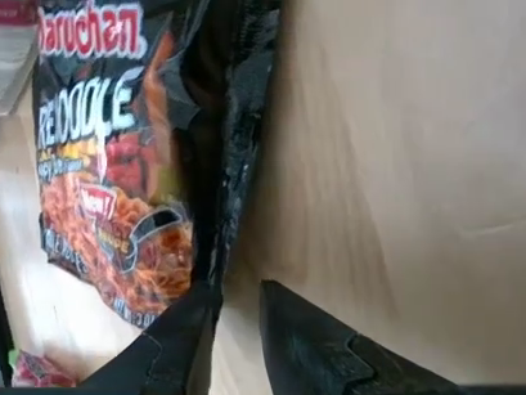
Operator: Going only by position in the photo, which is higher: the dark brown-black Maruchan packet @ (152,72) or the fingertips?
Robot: The dark brown-black Maruchan packet @ (152,72).
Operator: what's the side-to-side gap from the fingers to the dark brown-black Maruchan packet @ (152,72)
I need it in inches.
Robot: 0.9 in to the left.
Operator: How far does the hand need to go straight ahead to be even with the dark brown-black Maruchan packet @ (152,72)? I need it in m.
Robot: 0.025 m.
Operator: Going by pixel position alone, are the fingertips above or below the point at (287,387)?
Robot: Above.
